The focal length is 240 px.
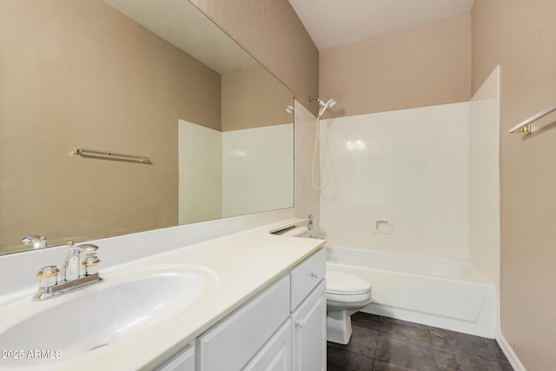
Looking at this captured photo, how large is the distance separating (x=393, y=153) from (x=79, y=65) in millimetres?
2445

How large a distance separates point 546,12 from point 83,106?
1.98 meters

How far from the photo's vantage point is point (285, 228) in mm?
1806

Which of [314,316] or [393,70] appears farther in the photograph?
[393,70]

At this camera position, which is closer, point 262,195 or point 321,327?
point 321,327

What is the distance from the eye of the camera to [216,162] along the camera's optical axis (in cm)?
138

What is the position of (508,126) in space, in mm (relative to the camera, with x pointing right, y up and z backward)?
(1433, 367, -1500)

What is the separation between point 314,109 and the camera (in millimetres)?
2633

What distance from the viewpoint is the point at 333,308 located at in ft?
5.24

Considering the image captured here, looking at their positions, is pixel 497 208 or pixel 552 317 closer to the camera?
pixel 552 317

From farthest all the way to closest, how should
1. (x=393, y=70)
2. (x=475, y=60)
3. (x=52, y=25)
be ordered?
1. (x=393, y=70)
2. (x=475, y=60)
3. (x=52, y=25)

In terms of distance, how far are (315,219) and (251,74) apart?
5.26 feet

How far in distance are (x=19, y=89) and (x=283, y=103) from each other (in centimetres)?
161

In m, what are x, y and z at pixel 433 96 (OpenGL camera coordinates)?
(1.48, 0.85, -2.31)

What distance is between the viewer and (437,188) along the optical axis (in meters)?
2.28

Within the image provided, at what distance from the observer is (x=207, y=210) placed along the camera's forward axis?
4.09 ft

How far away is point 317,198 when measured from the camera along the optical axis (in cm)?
267

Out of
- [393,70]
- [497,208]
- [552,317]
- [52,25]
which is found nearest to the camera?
[52,25]

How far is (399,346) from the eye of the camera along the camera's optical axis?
159 centimetres

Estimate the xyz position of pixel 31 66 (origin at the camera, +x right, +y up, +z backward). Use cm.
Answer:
(-67, 32, -66)

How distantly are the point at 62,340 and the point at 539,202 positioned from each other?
1875 mm

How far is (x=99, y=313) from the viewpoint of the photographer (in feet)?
2.03

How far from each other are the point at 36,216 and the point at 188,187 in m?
0.56
